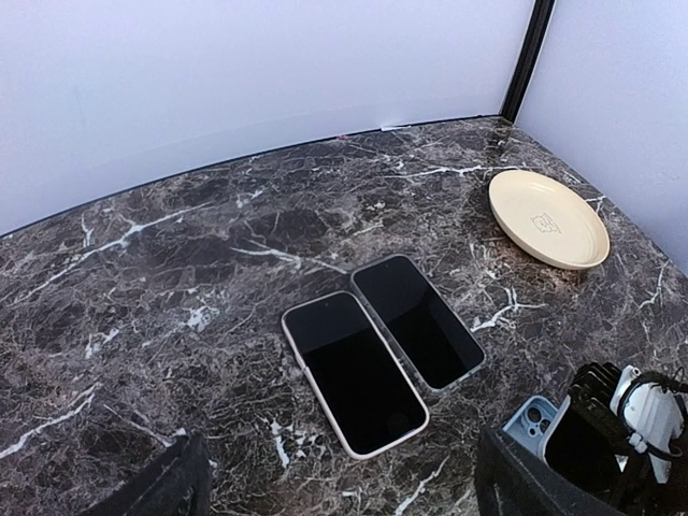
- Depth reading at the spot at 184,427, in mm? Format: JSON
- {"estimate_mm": 263}
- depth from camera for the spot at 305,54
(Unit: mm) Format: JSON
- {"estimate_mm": 476}
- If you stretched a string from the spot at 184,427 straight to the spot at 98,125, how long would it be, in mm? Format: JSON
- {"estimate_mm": 387}
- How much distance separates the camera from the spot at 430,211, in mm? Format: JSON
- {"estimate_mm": 469}
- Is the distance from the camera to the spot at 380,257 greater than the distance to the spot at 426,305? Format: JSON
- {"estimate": true}
